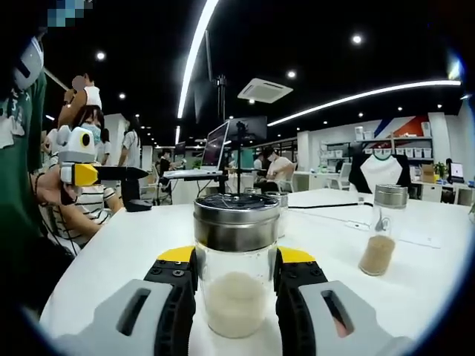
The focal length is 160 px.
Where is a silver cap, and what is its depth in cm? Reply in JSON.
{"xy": [233, 222], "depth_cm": 7.7}
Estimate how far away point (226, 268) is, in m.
0.079
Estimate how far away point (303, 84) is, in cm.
286.9
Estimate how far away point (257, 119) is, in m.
2.012
